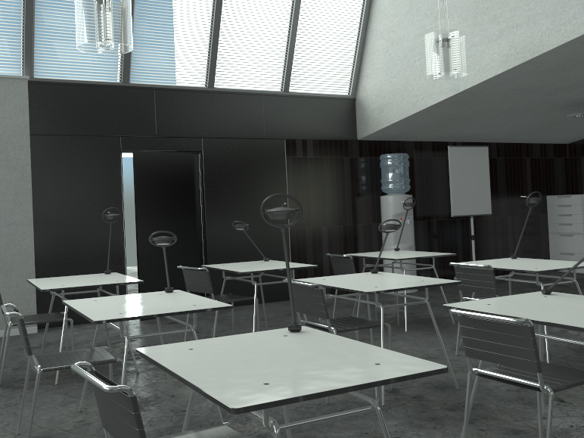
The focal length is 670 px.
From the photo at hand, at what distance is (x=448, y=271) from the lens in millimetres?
9428

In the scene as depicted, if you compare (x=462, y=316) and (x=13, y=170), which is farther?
(x=13, y=170)

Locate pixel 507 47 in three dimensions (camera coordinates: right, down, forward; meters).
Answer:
(2.08, -1.66, 6.42)

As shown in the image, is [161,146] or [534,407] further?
[161,146]

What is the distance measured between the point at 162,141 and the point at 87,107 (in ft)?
2.89

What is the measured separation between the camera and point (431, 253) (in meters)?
6.44

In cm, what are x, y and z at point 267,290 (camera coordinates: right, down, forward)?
(-29, 85, 811)

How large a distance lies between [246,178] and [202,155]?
0.60 meters

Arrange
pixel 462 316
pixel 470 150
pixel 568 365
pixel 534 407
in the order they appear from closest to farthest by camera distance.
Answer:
1. pixel 462 316
2. pixel 534 407
3. pixel 568 365
4. pixel 470 150

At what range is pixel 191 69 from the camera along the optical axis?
7.60 metres

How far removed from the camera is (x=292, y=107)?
8.27 m

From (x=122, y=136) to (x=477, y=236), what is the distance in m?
5.26

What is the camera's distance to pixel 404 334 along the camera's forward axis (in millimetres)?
5851

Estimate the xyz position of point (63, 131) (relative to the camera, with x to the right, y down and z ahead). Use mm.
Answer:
(-2371, -914, 6973)

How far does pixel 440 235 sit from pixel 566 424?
6.03 metres

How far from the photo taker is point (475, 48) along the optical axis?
22.3ft

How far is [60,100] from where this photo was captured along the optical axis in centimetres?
697

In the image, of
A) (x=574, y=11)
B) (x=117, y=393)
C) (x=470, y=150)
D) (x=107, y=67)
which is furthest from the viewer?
(x=470, y=150)

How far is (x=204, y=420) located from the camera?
3733mm

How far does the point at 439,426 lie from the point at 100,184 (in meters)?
4.85

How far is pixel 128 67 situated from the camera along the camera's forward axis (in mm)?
7256

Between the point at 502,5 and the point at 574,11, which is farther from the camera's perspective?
the point at 502,5

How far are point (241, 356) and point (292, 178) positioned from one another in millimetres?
6064
